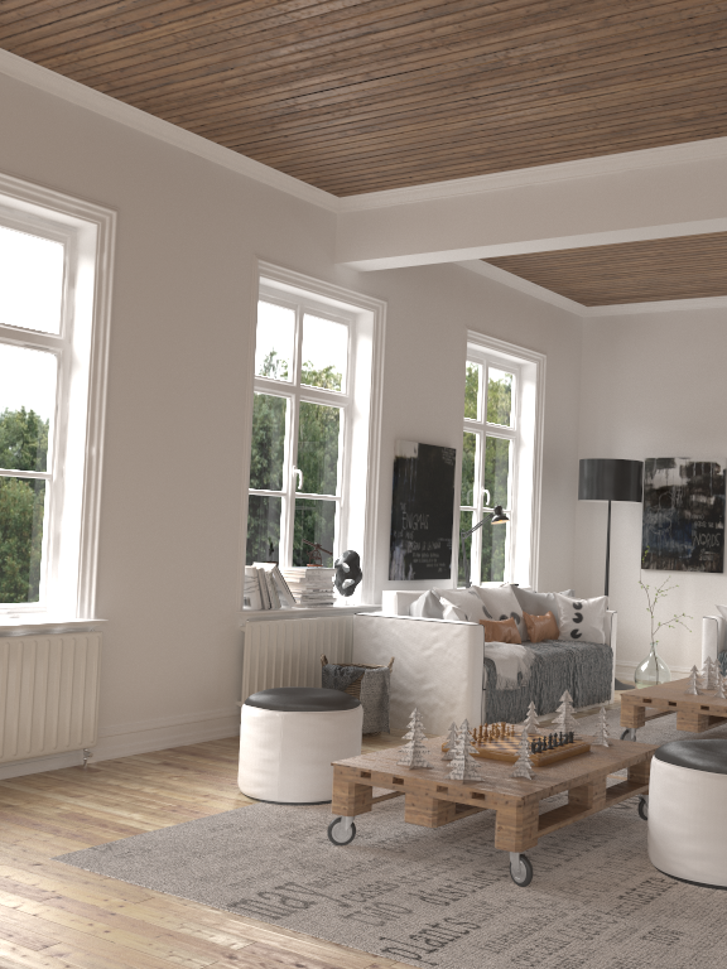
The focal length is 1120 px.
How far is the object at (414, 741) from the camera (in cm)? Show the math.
Endpoints: (415, 707), (426, 768)
Physical size ≈ 22.1 cm
Apparent size = √((426 − 415)² + (768 − 707)²) = 62 px
Distance from the camera = focal length × physical size / apparent size = 1120 × 22.1 / 62 = 399.2 cm
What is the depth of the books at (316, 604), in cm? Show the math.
Endpoints: (296, 604), (333, 604)
Physical size ≈ 22.1 cm
Apparent size = 333 − 296 = 37 px
Distance from the camera = focal length × physical size / apparent size = 1120 × 22.1 / 37 = 669.0 cm
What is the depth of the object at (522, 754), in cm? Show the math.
Endpoints: (526, 727), (522, 778)
Physical size ≈ 17.7 cm
Apparent size = √((526 − 522)² + (778 − 727)²) = 51 px
Distance from the camera = focal length × physical size / apparent size = 1120 × 17.7 / 51 = 388.7 cm
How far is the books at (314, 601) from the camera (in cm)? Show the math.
Endpoints: (297, 602), (335, 601)
Physical size ≈ 22.3 cm
Apparent size = √((335 − 297)² + (602 − 601)²) = 38 px
Distance from the camera = focal length × physical size / apparent size = 1120 × 22.3 / 38 = 657.3 cm
